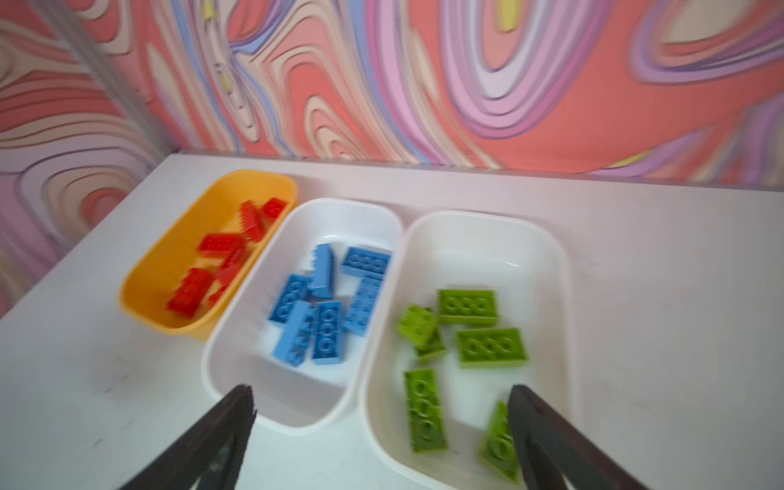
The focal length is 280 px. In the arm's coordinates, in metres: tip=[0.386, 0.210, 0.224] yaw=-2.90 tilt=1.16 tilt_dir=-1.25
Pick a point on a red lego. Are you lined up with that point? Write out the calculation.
Red lego: at (249, 215)
Where the gripper would land if lowered vertically: (413, 449)
Offset right in the picture ≈ -0.231 m
Offset up in the picture ≈ 0.286 m
Picture right, in the arm's axes = (cos(yaw), sin(yaw)) = (cos(-2.90), sin(-2.90)) = (-0.971, -0.239)
Picture up, in the arm's axes = (-sin(yaw), cos(yaw)) = (0.239, -0.971)
Move = offset right × picture right + offset up × picture up = -0.231 × (-0.971, -0.239) + 0.286 × (0.239, -0.971) = (0.293, -0.222) m
Goal = tip + move = (0.386, 0.210) + (0.293, -0.222) = (0.679, -0.012) m
Distance to move = √(0.293² + (-0.222)²) = 0.368 m
Lined up (within 0.02 m)? 0.368 ≥ 0.02, so no
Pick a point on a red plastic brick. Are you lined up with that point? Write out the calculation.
Red plastic brick: at (219, 243)
Where the gripper would land if lowered vertically: (413, 449)
Offset right in the picture ≈ -0.275 m
Offset up in the picture ≈ 0.246 m
Picture right, in the arm's axes = (cos(yaw), sin(yaw)) = (cos(-2.90), sin(-2.90)) = (-0.971, -0.239)
Picture up, in the arm's axes = (-sin(yaw), cos(yaw)) = (0.239, -0.971)
Move = offset right × picture right + offset up × picture up = -0.275 × (-0.971, -0.239) + 0.246 × (0.239, -0.971) = (0.326, -0.173) m
Goal = tip + move = (0.386, 0.210) + (0.326, -0.173) = (0.712, 0.037) m
Distance to move = √(0.326² + (-0.173)²) = 0.369 m
Lined up (within 0.02 m)? 0.369 ≥ 0.02, so no
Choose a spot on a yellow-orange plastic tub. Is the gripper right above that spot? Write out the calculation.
Yellow-orange plastic tub: at (153, 279)
Where the gripper would land if lowered vertically: (413, 449)
Offset right in the picture ≈ -0.343 m
Offset up in the picture ≈ 0.185 m
Picture right, in the arm's axes = (cos(yaw), sin(yaw)) = (cos(-2.90), sin(-2.90)) = (-0.971, -0.239)
Picture up, in the arm's axes = (-sin(yaw), cos(yaw)) = (0.239, -0.971)
Move = offset right × picture right + offset up × picture up = -0.343 × (-0.971, -0.239) + 0.185 × (0.239, -0.971) = (0.377, -0.098) m
Goal = tip + move = (0.386, 0.210) + (0.377, -0.098) = (0.763, 0.112) m
Distance to move = √(0.377² + (-0.098)²) = 0.390 m
Lined up (within 0.02 m)? 0.390 ≥ 0.02, so no
